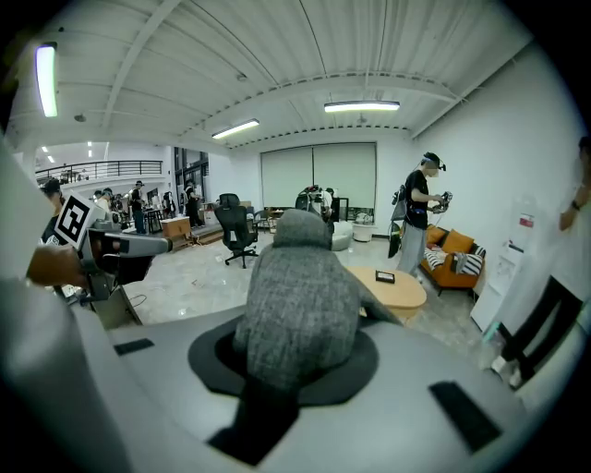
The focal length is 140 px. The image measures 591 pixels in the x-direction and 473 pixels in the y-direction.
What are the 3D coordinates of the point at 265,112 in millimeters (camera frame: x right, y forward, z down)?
(-474, 2136, -2379)

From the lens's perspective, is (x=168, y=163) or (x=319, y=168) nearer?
(x=319, y=168)

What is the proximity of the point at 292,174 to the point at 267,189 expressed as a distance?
3.093ft

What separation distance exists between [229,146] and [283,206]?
2641mm

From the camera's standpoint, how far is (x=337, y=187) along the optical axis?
346.7 centimetres

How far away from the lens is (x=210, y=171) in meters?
4.763

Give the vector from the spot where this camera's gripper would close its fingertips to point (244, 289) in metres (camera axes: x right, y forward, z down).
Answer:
(-0.542, 1.457, 0.585)

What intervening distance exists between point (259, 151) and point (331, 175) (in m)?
2.290

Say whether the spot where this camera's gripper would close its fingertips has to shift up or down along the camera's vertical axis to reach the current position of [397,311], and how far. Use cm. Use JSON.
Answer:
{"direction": "down", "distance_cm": 40.5}

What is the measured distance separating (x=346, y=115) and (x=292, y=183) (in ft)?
7.217

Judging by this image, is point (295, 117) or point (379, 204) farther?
point (379, 204)

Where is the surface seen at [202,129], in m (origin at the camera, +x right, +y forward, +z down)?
(-1.947, 2.352, -2.370)

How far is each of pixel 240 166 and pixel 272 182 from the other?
129.2 centimetres

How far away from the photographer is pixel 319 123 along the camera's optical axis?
265.0 cm

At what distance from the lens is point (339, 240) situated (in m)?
2.506

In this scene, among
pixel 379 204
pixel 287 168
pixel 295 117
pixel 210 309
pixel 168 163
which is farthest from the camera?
pixel 168 163

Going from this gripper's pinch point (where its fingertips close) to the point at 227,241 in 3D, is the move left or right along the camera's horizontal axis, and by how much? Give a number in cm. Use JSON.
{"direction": "left", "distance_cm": 90.6}

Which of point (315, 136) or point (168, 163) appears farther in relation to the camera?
point (168, 163)

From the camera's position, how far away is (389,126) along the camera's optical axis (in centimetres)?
230.3

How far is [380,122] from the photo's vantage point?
2235 millimetres

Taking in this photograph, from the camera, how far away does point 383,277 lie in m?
0.928

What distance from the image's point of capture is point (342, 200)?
3.213m

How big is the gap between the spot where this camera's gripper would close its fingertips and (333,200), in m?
3.338

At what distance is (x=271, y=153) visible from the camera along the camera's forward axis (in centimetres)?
385.8

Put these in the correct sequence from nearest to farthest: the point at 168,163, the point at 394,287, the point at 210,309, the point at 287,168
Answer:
the point at 394,287 → the point at 210,309 → the point at 287,168 → the point at 168,163

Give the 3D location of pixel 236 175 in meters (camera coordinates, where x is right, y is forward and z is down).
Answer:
(-1.805, 4.343, -2.040)

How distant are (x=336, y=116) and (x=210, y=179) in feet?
15.956
